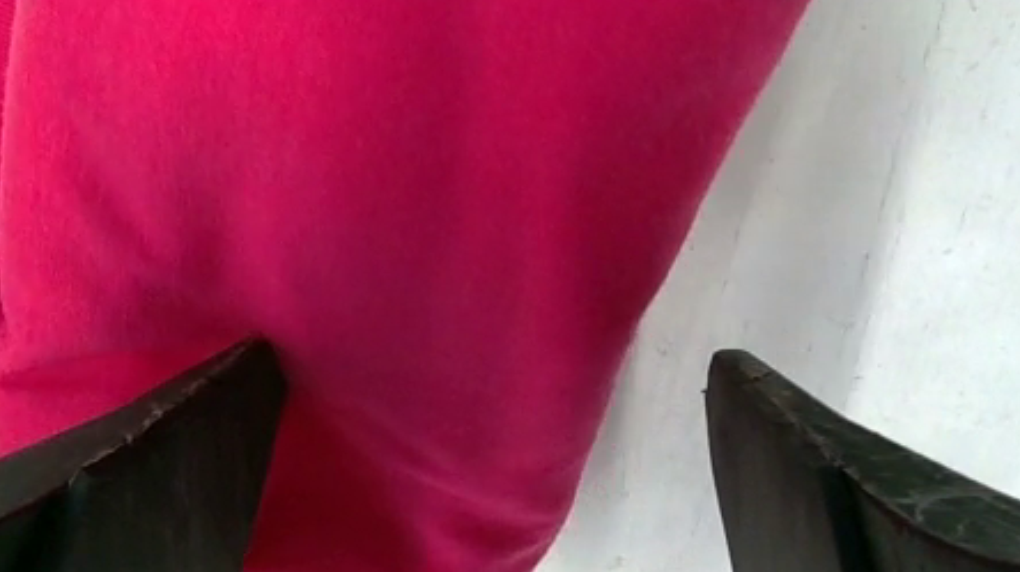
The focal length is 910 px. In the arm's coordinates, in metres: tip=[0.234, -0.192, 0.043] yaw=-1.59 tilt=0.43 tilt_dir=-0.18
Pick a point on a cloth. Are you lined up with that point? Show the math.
Cloth: pixel (387, 17)
Spot straight below the gripper: (487, 369)
Gap right in the image ≈ -0.011 m
Gap up in the image ≈ 0.059 m
Image right, in the arm's axes = (cos(yaw), sin(yaw)) = (cos(-1.59), sin(-1.59)) = (-0.019, -1.000)
Image up, in the arm's axes = (-sin(yaw), cos(yaw)) = (1.000, -0.019)
Move = gap right * image right + gap up * image up = -0.011 * (-0.019, -1.000) + 0.059 * (1.000, -0.019) = (0.059, 0.010) m
New position = tip + move = (0.234, -0.192) + (0.059, 0.010) = (0.293, -0.182) m
Distance to move = sqrt(0.059^2 + 0.010^2) = 0.060 m
Lined up (within 0.02 m)? 0.060 >= 0.02, so no
